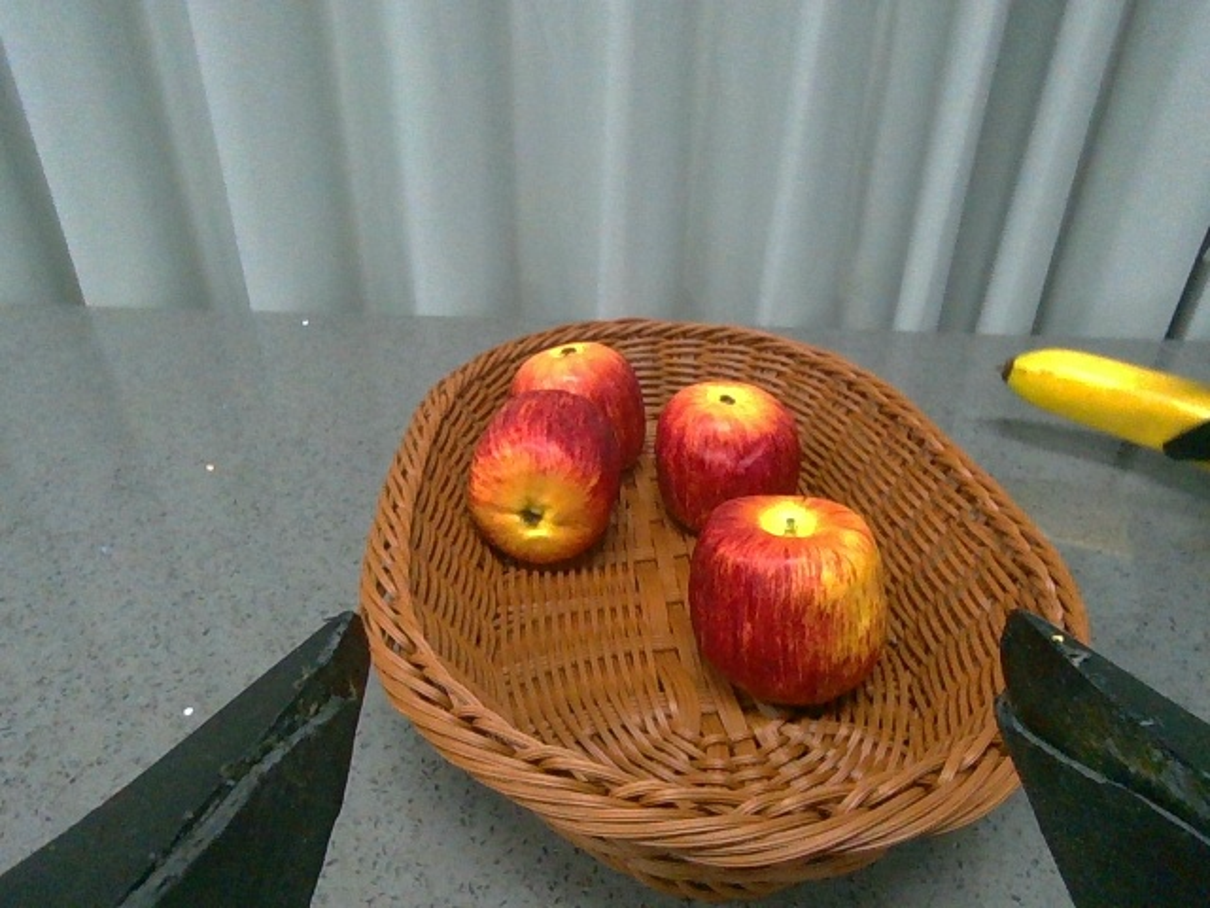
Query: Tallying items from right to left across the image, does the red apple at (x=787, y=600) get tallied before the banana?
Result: no
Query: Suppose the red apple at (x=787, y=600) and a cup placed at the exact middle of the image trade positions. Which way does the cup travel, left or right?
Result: right
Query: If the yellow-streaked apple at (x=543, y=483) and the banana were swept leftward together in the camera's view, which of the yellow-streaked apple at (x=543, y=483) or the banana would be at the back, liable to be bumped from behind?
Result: the banana
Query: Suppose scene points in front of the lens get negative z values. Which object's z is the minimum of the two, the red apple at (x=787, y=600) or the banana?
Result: the banana
